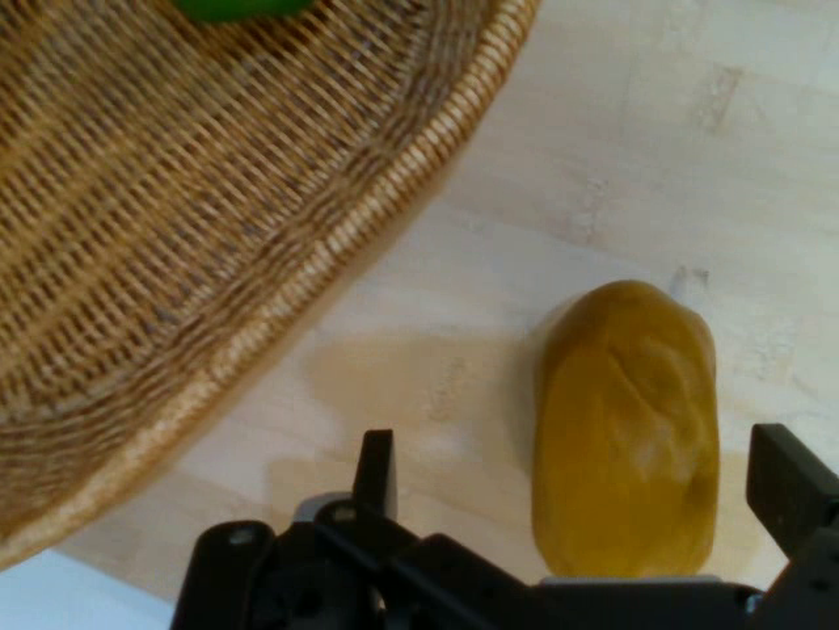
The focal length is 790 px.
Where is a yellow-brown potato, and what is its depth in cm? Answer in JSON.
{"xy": [627, 425], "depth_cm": 20.7}
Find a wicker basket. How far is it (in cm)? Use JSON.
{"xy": [198, 236], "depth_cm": 28.3}
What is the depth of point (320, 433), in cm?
27.6
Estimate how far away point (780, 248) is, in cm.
25.6
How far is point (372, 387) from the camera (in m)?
0.27
